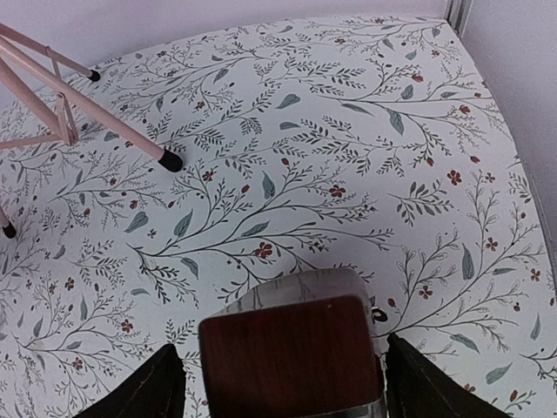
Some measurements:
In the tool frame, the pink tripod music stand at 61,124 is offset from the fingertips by 25.5 cm left, 5.9 cm up and 22.6 cm forward.
